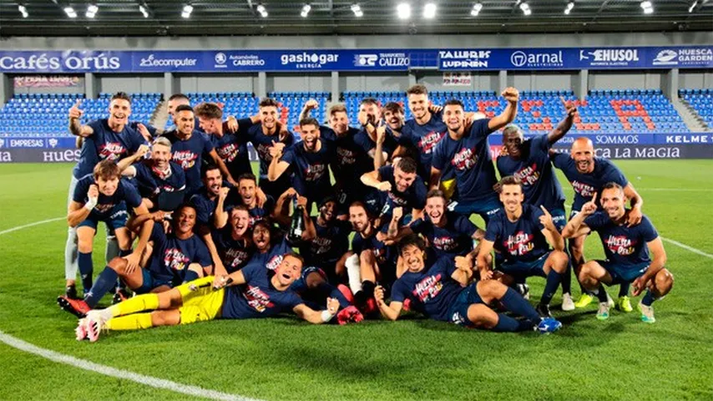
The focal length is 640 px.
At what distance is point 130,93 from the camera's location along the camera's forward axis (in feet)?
111

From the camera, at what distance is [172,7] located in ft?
94.9

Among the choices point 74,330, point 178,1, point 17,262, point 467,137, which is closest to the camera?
point 74,330

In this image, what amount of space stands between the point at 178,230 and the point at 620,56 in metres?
31.3

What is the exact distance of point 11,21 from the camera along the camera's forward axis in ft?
101

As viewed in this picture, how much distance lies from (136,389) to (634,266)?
4.53 m

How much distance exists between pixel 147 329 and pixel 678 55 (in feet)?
111

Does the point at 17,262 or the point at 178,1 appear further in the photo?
the point at 178,1

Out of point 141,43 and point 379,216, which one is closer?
point 379,216

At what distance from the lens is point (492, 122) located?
667 cm

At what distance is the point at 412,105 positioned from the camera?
699cm

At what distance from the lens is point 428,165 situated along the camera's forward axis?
7293 millimetres

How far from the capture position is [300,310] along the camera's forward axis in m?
5.86

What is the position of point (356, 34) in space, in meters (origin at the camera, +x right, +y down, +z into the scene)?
(0.02, -8.55, 32.91)

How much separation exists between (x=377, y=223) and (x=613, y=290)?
2785 millimetres

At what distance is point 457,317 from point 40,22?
104 ft

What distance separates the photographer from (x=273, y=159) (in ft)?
23.5

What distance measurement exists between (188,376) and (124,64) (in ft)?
102

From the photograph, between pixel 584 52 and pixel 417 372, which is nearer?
pixel 417 372

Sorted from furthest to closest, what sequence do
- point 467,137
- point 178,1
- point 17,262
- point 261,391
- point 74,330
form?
point 178,1 → point 17,262 → point 467,137 → point 74,330 → point 261,391

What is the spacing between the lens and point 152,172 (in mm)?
6719

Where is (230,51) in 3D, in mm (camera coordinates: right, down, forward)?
(-6470, -7623, 32625)

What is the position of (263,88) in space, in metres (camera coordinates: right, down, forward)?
(-4.84, -5.79, 33.16)
